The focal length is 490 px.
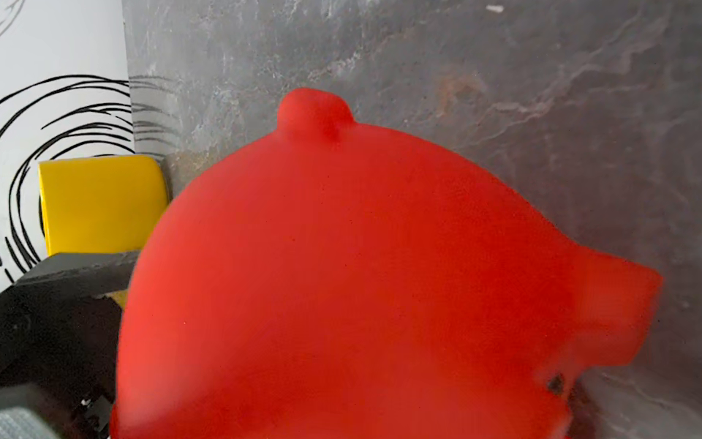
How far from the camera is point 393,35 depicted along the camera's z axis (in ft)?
0.56

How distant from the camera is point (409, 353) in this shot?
0.07 m

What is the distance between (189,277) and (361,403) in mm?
34

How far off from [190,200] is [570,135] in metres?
0.09

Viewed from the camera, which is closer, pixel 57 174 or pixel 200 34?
pixel 200 34

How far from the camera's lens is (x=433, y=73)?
157mm

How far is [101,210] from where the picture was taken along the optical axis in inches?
15.63

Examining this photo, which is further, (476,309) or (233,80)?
(233,80)

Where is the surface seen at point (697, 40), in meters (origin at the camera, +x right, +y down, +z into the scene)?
(0.068, -0.033, 0.099)

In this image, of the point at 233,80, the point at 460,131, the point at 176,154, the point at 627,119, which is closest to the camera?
the point at 627,119

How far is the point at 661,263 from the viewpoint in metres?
0.11

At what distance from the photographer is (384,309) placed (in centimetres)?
7.7

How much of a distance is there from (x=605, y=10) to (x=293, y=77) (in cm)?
14.6

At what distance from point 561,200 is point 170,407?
0.331ft

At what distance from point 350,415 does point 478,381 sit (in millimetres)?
20

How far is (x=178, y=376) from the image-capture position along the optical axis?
8.1cm

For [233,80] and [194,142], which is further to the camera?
[194,142]

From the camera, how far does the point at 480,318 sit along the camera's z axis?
0.08m

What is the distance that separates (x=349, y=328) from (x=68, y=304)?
13.5 centimetres

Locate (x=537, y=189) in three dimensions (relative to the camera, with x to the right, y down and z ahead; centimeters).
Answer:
(4.9, -0.8, 13.3)

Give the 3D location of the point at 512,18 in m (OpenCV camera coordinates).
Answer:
(0.043, -0.050, 0.131)

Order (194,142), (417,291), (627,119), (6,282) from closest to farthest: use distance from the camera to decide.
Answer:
(417,291) → (627,119) → (194,142) → (6,282)

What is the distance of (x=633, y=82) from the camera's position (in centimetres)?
11.0
